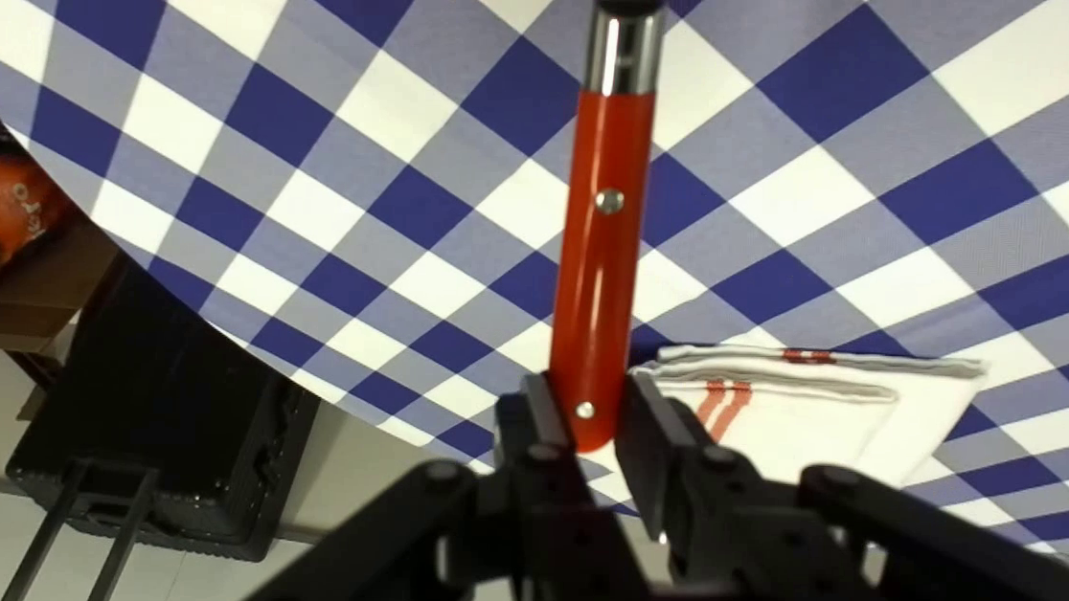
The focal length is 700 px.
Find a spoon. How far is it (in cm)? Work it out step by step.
Pixel: (604, 269)
Opposite edges: (565, 220), (641, 228)
Size in the image = √((641 - 565)² + (228 - 220)²) = 76 px
Physical size ≈ 1.6 cm
Depth = focal length · physical size / size in the image = 700 · 1.6 / 76 = 14.7 cm
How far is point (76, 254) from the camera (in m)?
1.33
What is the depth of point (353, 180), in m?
0.35
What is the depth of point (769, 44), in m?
0.26
